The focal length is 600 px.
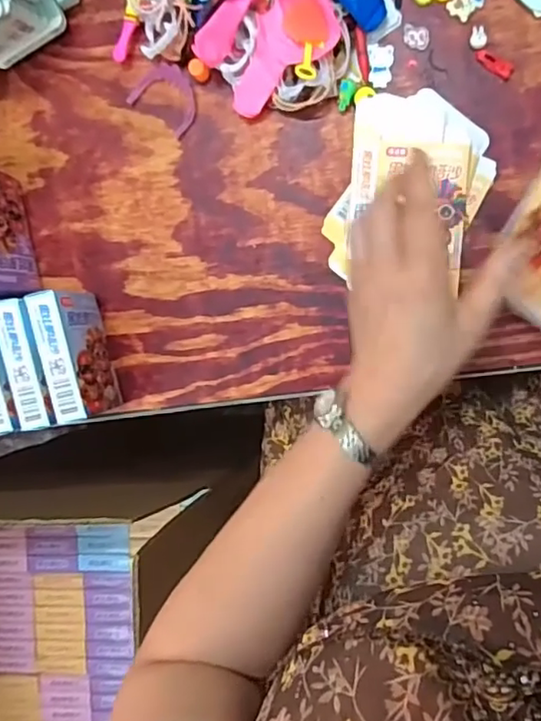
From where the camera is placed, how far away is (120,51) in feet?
1.548

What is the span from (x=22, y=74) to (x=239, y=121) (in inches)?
6.87

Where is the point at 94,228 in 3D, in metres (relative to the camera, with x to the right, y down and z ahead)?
(-0.134, -0.105, 0.500)

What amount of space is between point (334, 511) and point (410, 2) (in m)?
0.372

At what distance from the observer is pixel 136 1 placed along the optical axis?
1.520ft

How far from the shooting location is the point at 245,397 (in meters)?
0.483

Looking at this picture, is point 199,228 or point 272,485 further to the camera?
point 199,228

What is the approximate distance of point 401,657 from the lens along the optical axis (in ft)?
0.758

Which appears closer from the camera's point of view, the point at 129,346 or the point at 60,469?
the point at 129,346

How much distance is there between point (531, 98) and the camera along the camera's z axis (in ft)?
1.366

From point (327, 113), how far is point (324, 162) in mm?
37

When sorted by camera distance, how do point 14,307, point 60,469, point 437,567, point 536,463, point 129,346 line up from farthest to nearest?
point 60,469, point 129,346, point 14,307, point 536,463, point 437,567

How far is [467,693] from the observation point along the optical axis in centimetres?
21.2

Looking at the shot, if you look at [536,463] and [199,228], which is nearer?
[536,463]

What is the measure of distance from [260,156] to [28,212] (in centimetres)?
19.1

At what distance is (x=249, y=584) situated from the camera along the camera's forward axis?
338 mm

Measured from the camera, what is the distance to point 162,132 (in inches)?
18.93

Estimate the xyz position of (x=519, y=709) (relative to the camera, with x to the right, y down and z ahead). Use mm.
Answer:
(90, 125, 202)

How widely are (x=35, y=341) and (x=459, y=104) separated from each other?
1.159ft

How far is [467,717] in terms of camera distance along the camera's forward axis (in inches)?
8.11

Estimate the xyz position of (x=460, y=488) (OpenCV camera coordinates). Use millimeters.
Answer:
(129, 85, 383)

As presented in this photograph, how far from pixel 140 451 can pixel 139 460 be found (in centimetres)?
1.5

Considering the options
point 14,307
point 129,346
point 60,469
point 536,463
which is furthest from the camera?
point 60,469
